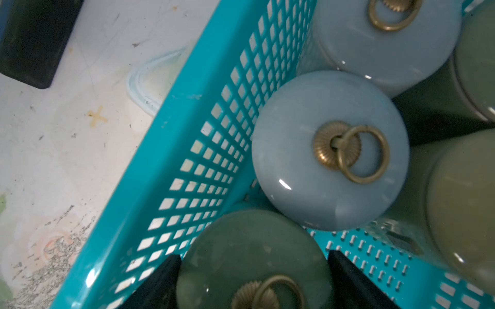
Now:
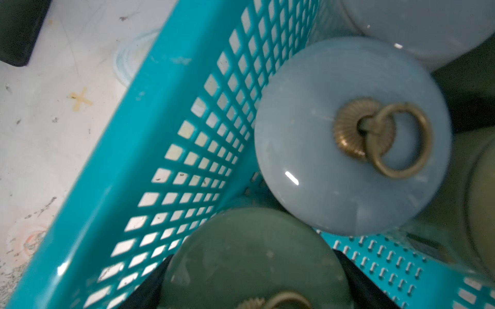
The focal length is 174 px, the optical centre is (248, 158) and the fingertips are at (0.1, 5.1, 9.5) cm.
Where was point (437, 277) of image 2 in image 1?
[421, 273]
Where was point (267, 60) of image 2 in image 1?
[263, 84]
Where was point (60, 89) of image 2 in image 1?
[78, 108]
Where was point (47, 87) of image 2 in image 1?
[67, 106]
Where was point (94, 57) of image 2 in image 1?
[109, 79]
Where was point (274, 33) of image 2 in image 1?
[267, 63]
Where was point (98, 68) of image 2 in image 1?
[112, 89]
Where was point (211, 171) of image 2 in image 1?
[215, 179]
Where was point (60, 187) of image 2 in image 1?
[78, 196]
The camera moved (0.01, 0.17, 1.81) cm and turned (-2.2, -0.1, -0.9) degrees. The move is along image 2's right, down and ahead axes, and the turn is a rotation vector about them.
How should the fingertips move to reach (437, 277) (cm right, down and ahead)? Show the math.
Match in image 1: (421, 273)
Lens distortion: small
With the camera's turn undone = (421, 273) rotated by (2.2, 0.1, 0.9) degrees = (416, 266)
Parallax in x = 416 - 437 = -21 px
Pixels from centre = 416 - 248 = 168 px
Depth = (focal length * move right - pixels from centre * move ahead) / parallax = (174 * 0.01 - 168 * 1.81) / (-21) = (1.74 - 304.08) / (-21) = -302.34 / (-21) = 14.4 cm
Right of the camera ≈ 15.8 cm
Down from the camera ≈ 9.3 cm
From the fingertips = (right, down, depth) - fingertips = (15.8, 9.3, 14.4) - (0.1, 5.1, 9.5) = (15.7, 4.2, 4.9) cm
Between the fingers? no
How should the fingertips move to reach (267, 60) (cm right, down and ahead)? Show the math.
Match in image 1: (263, 84)
Lens distortion: small
With the camera's turn undone = (263, 84) rotated by (2.2, 0.1, 0.9) degrees = (265, 76)
Parallax in y = 76 - 60 = 16 px
Pixels from centre = 76 - 158 = -82 px
Depth = (focal length * move down - pixels from centre * move ahead) / parallax = (174 * 0.17 - (-82) * 1.81) / 16 = (29.58 - (-148.42)) / 16 = 178 / 16 = 11.1 cm
Right of the camera ≈ 1.3 cm
Down from the camera ≈ -5.8 cm
From the fingertips = (right, down, depth) - fingertips = (1.3, -5.8, 11.1) - (0.1, 5.1, 9.5) = (1.2, -10.9, 1.6) cm
Between the fingers? no
